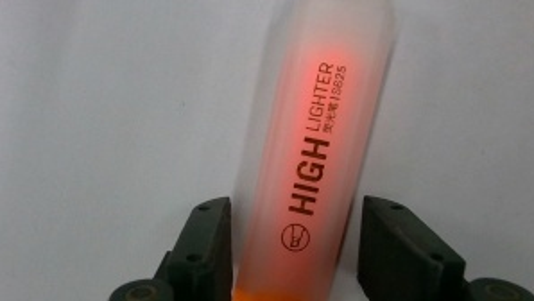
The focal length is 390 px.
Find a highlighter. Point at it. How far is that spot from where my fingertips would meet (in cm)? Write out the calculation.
Where the fingertips would meet: at (298, 226), depth ≈ 11.4 cm
Highlighter: at (339, 38), depth ≈ 9.5 cm
Forward = object depth − fingertip depth = 9.5 − 11.4 = -1.9 cm
Right of the fingertips ≈ 0.9 cm
Down from the fingertips ≈ -4.7 cm
Distance = √(forward² + right² + down²) = √((-1.9)² + 0.9² + (-4.7)²) = 5.1 cm
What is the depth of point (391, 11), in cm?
10.5
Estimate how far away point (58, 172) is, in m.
0.12
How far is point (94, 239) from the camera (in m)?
0.12
